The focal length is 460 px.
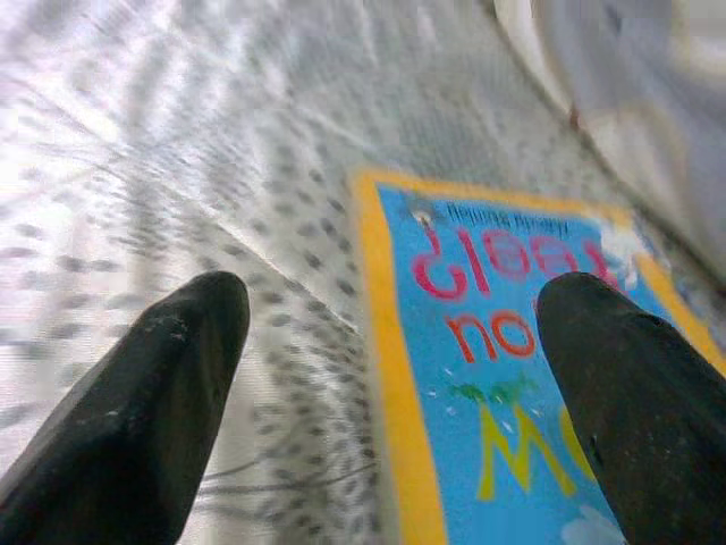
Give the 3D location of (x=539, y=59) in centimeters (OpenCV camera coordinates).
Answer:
(13.2, -16.2, 35.2)

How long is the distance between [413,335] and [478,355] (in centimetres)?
2.3

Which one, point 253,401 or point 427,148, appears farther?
point 427,148

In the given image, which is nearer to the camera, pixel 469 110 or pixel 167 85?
pixel 167 85

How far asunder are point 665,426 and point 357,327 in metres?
0.113

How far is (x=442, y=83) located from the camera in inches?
12.01

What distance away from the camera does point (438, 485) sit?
12.9cm

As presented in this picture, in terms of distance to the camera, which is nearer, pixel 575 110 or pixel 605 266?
pixel 605 266

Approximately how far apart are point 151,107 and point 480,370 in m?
0.198

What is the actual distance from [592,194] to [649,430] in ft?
0.713

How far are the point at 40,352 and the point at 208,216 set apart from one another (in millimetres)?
75

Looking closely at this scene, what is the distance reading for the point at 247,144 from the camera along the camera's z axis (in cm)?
22.1

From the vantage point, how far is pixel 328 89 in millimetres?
269

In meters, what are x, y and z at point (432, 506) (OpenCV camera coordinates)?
(0.018, 0.064, 0.125)

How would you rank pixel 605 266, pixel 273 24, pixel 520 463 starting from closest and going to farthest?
pixel 520 463 → pixel 605 266 → pixel 273 24

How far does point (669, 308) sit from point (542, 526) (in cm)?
12.5

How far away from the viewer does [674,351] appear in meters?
0.067

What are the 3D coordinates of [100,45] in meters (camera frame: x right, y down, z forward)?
(-0.148, -0.125, 0.256)

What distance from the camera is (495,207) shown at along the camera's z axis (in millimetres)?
223

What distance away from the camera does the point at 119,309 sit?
0.503 feet

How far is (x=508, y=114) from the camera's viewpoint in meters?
0.296

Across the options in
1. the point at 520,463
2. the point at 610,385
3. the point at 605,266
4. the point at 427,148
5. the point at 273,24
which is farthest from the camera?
the point at 273,24

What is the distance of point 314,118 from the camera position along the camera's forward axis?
9.70 inches
